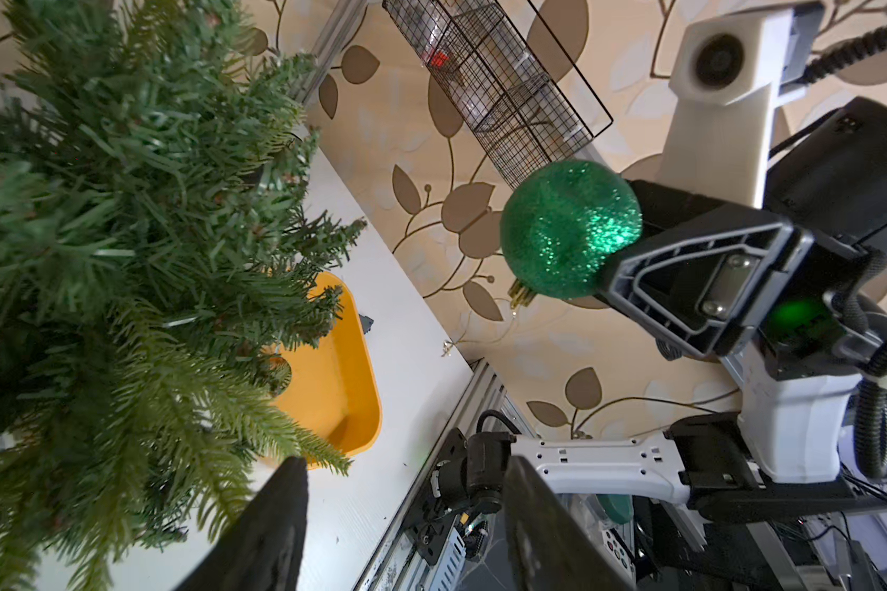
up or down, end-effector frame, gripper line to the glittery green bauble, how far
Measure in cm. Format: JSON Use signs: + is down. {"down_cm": -4.5}
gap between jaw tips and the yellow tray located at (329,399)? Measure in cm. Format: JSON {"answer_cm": 44.2}
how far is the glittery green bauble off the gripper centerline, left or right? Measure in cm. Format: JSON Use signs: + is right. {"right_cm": 6.6}
